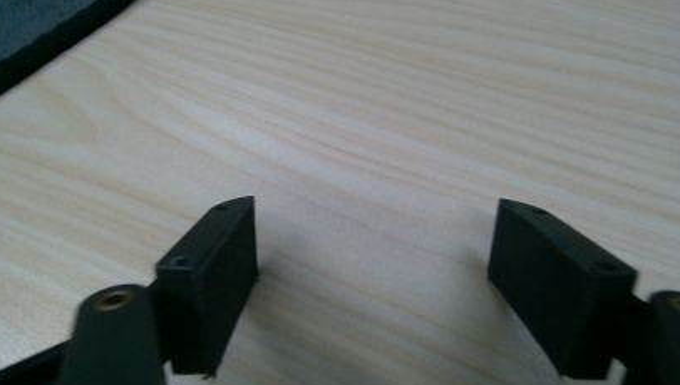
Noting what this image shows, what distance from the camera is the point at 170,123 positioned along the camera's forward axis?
0.441ft

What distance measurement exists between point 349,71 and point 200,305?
0.376 ft

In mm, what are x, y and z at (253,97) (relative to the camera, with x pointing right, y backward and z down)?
(-33, -141, -37)

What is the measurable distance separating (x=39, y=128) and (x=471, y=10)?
18.6 centimetres

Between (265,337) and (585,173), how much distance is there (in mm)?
116

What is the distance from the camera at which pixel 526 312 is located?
0.249ft

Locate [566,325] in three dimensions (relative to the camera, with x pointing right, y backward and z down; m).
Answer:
(0.040, -0.063, 0.023)

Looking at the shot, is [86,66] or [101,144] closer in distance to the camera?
[101,144]

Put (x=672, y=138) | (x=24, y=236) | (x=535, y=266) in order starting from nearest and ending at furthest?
(x=535, y=266), (x=24, y=236), (x=672, y=138)

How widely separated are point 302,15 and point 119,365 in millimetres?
160

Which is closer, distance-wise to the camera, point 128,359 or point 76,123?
point 128,359

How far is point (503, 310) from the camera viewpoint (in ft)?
0.331

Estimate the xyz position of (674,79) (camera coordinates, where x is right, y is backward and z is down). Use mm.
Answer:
(134, -147, -45)

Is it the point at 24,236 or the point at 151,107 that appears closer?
the point at 24,236

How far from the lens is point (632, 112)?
13.8 cm

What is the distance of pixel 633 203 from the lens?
0.118 m

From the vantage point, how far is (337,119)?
5.34 inches

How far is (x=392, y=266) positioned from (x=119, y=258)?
0.267 ft

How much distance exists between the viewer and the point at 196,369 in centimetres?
6.3

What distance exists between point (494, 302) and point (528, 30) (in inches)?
4.94

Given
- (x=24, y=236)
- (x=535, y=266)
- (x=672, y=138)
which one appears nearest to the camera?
(x=535, y=266)

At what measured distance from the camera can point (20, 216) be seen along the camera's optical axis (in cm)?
11.5

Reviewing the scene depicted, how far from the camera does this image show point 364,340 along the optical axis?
0.097 metres
